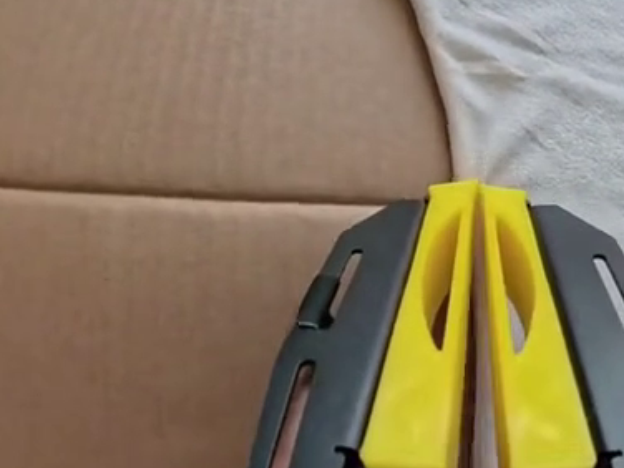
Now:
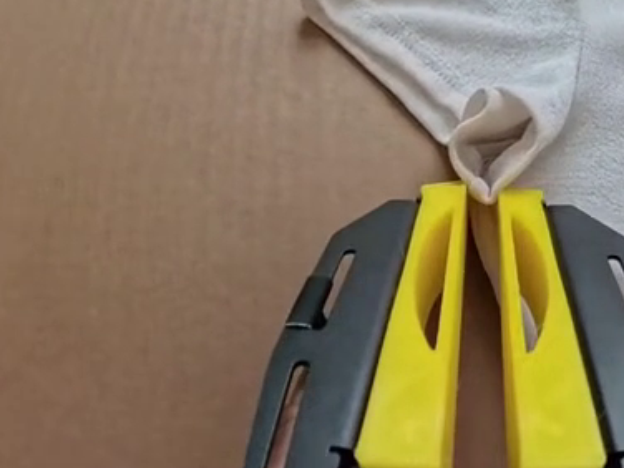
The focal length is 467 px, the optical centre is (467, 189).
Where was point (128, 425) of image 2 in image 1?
[86, 10]
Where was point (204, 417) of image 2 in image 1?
[149, 6]
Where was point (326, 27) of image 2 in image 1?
out of view
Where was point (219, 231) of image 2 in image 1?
out of view
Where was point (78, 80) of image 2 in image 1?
out of view
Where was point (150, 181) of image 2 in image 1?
out of view
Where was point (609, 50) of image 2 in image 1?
out of view
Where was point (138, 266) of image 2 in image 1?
out of view
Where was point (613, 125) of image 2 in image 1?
out of view
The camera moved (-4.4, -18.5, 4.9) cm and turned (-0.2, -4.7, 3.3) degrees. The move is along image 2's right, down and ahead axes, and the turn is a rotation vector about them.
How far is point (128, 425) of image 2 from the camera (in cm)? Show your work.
Same point in image 1: (86, 10)
Lens distortion: too large to triangulate
Depth ≈ 15.4 cm
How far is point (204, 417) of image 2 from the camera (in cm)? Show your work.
Same point in image 1: (149, 6)
Lens distortion: too large to triangulate
Depth ≈ 16.7 cm
